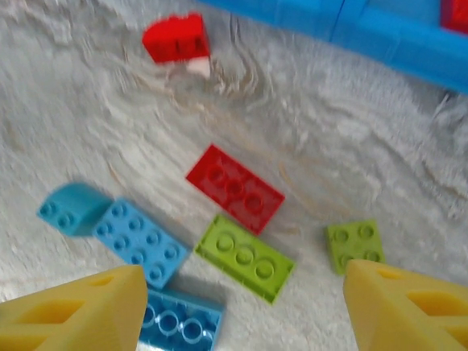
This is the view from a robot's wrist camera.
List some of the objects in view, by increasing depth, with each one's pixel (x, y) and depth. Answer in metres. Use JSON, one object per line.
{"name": "light blue toy brick", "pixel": [173, 320], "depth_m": 0.200}
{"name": "lime green toy brick", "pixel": [362, 239], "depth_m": 0.201}
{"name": "lime green toy brick", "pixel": [262, 269], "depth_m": 0.210}
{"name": "light blue toy brick", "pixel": [74, 209], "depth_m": 0.214}
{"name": "red toy brick", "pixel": [239, 192], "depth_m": 0.214}
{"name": "light blue toy brick", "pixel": [125, 229], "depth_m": 0.216}
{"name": "red toy brick", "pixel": [173, 38], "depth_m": 0.234}

